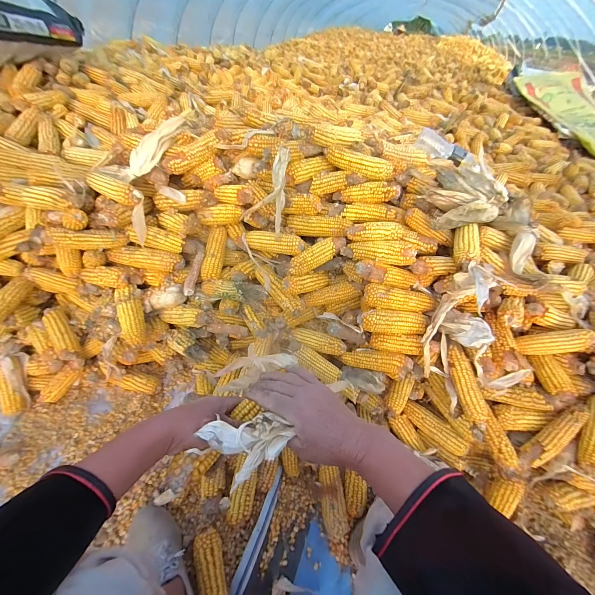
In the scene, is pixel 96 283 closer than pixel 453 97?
Yes

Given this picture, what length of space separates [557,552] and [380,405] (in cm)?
49.3

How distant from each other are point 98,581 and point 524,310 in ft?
2.835

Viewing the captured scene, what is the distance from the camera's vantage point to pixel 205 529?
2.083 feet

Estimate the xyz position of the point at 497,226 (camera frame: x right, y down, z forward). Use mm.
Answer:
(535, -192, 735)

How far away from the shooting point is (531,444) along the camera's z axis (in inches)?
24.71

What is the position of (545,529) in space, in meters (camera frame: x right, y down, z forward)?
(0.591, 0.549, 0.660)

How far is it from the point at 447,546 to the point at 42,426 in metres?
0.968

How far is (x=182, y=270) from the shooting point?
0.787 meters

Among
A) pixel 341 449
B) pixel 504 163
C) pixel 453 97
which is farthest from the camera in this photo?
pixel 453 97

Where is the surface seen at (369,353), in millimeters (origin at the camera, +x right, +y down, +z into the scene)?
(179, 135, 697)

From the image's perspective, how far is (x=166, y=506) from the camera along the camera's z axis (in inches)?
25.84

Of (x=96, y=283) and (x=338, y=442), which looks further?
(x=96, y=283)

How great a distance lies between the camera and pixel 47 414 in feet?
2.656

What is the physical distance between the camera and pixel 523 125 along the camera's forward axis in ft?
5.738

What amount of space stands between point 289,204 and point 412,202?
0.333 m

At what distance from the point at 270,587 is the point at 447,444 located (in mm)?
486

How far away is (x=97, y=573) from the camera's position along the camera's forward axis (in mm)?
287

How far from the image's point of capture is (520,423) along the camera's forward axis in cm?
65.8

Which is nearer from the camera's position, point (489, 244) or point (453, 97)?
point (489, 244)

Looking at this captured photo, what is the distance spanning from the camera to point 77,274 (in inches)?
30.02

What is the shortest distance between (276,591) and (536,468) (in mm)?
619

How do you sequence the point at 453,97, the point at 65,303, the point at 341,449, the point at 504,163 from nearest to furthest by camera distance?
the point at 341,449, the point at 65,303, the point at 504,163, the point at 453,97
